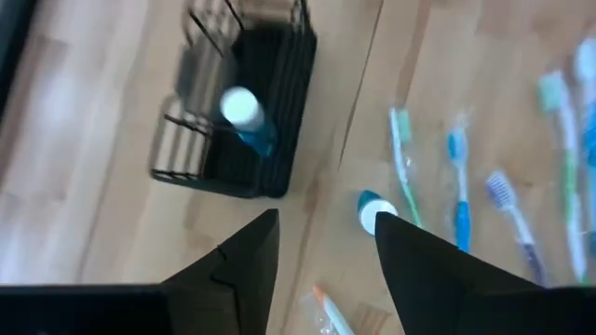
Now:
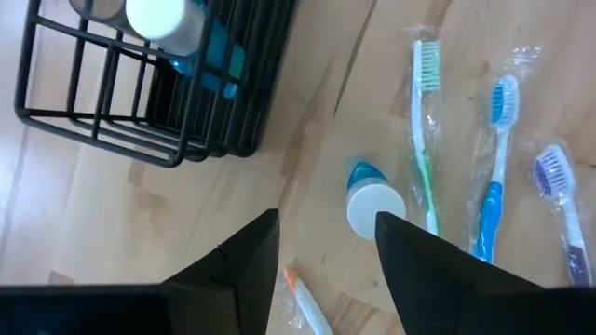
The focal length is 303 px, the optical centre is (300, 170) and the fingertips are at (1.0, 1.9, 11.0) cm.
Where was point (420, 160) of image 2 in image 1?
[405, 189]
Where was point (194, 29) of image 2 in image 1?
[260, 116]
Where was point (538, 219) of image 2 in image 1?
[497, 226]
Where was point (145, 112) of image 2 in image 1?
[202, 170]
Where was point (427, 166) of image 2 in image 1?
[411, 193]
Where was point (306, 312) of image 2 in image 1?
[333, 319]
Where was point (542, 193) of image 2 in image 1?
[495, 206]
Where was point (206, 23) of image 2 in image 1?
[267, 113]
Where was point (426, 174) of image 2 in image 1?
[412, 199]
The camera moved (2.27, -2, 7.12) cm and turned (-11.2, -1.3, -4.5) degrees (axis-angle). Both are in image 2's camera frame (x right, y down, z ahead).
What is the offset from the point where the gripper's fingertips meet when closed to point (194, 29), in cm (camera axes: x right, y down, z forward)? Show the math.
Match in image 1: (260, 116)
Lens distortion: small
Corrected for the turn = (260, 116) rotated by (11.2, 1.3, 4.5) degrees = (272, 49)
Shift in x = 272 − 194 = 78 px
Pixels from centre = 272 − 300 = -28 px
Depth = (focal length × move right − pixels from centre × move ahead) ÷ shift = (303 × 2.27 − (-28) × 7.12) ÷ 78 = (687.81 − (-199.36)) ÷ 78 = 887.17 ÷ 78 = 11.4 cm
Right of the camera = (x − centre x) × depth ÷ focal length = (194 − 300) × 11.4 ÷ 303 = -4.0 cm
Down from the camera = (y − centre y) × depth ÷ focal length = (29 − 170) × 11.4 ÷ 303 = -5.3 cm
Offset = (right, down, depth) − fingertips = (-4.0, -5.3, 11.4) − (1.0, 1.9, 11.0) = (-5.0, -7.2, 0.4) cm
Would the fingertips close on that exact spot? no
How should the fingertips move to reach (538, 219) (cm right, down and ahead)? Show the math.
Match in image 1: (497, 226)
Lens distortion: small
Corrected for the turn = (497, 226) rotated by (11.2, 1.3, 4.5) degrees = (500, 182)
Shift in x = 500 − 538 = -38 px
Pixels from centre = 500 − 300 = 200 px
Depth = (focal length × move right − pixels from centre × move ahead) ÷ shift = (303 × 2.27 − 200 × 7.12) ÷ (-38) = (687.81 − 1424) ÷ (-38) = -736.19 ÷ (-38) = 19.4 cm
Right of the camera ≈ 15.5 cm
Down from the camera ≈ 3.1 cm
Offset = (right, down, depth) − fingertips = (15.5, 3.1, 19.4) − (1.0, 1.9, 11.0) = (14.5, 1.2, 8.4) cm
Would the fingertips close on that exact spot? no
